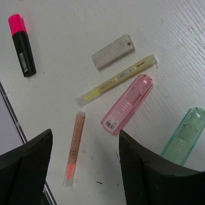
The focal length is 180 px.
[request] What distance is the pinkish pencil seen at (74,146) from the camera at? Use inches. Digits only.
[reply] 10.6
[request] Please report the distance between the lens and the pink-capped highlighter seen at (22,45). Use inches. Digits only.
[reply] 11.8
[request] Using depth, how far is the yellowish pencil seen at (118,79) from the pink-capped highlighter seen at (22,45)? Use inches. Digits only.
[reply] 7.1
